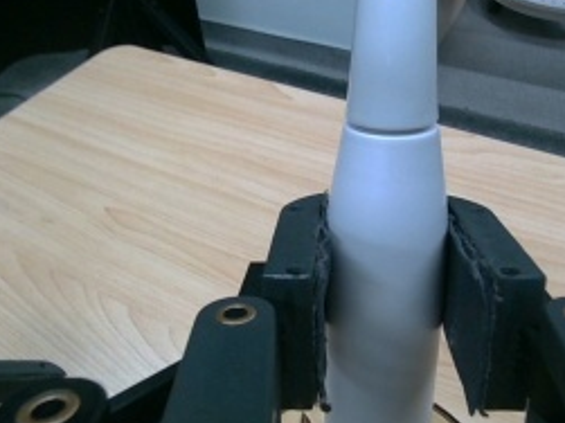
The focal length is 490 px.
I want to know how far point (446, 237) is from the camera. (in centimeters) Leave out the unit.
9.0

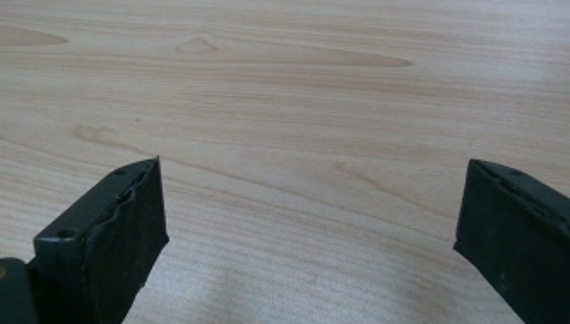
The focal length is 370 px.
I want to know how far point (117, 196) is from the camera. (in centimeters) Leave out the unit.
7.4

